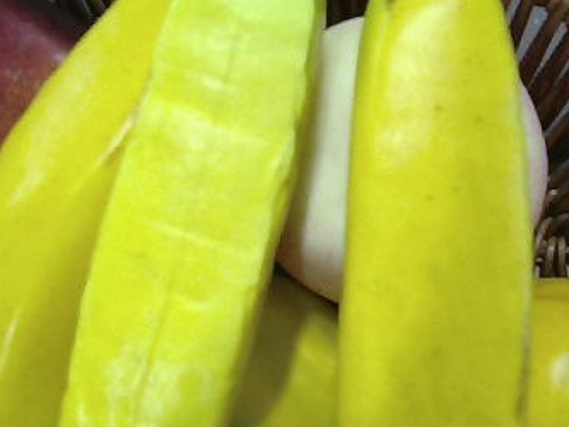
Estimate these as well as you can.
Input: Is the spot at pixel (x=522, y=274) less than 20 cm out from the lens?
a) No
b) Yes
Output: b)
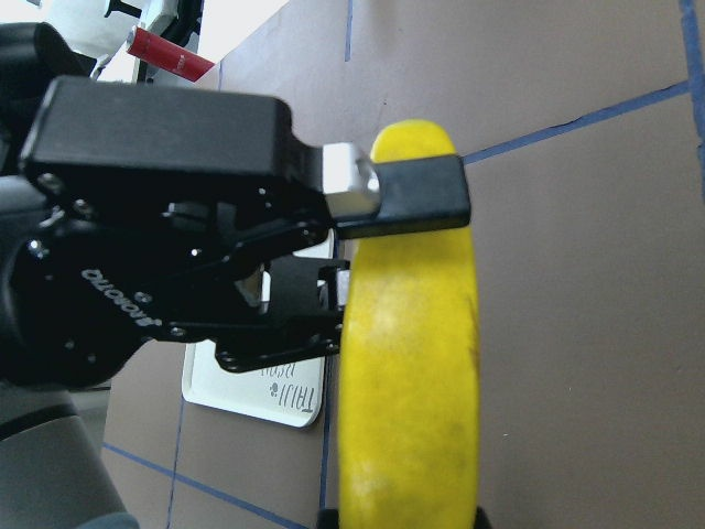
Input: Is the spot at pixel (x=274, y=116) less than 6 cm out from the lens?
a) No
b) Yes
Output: a)
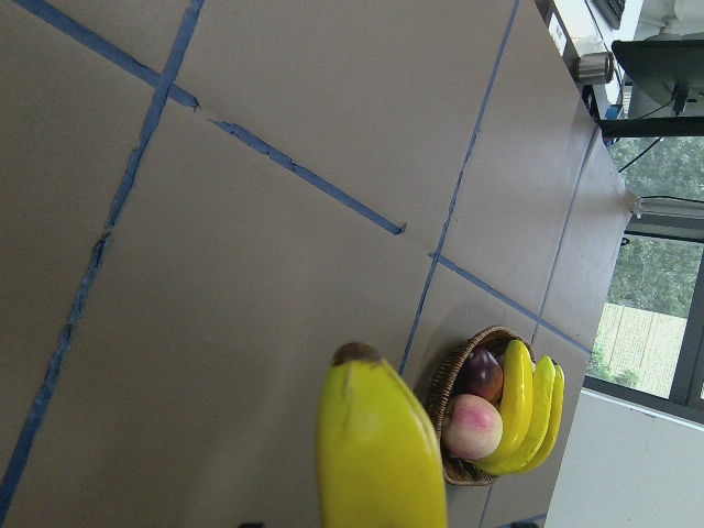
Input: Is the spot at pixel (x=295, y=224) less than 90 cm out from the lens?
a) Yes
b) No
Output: a)
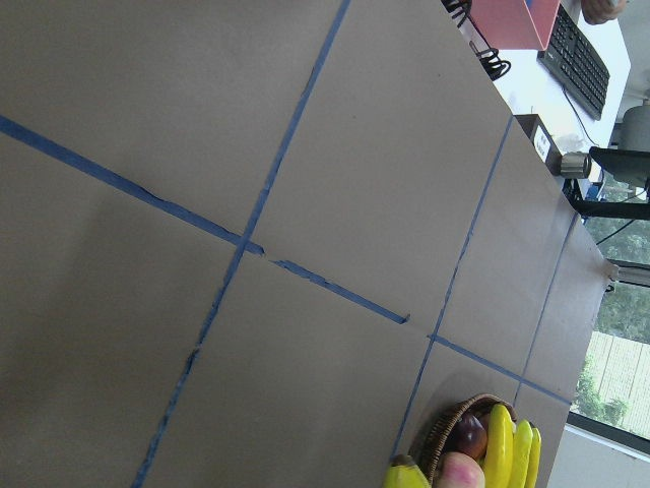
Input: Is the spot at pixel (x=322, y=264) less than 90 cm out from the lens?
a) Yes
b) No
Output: a)
